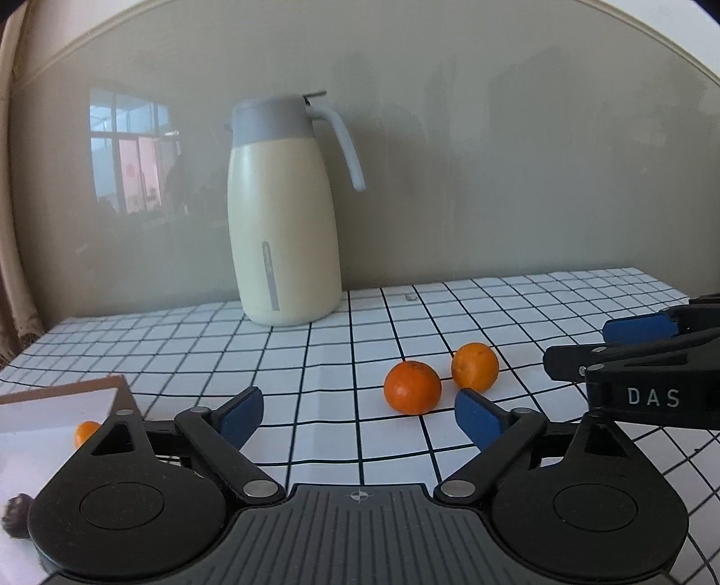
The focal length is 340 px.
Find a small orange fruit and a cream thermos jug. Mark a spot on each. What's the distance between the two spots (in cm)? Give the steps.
Small orange fruit: pixel (411, 386), depth: about 23.2 cm
Cream thermos jug: pixel (281, 214), depth: about 34.6 cm
Difference in the image plane: about 19.8 cm
Depth difference = 34.6 - 23.2 = 11.4 cm
Straight-line distance = sqrt(difference in the image plane^2 + depth difference^2) = sqrt(19.8^2 + 11.4^2) = 22.8 cm
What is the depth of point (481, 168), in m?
0.450
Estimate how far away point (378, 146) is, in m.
0.434
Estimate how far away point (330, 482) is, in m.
0.190
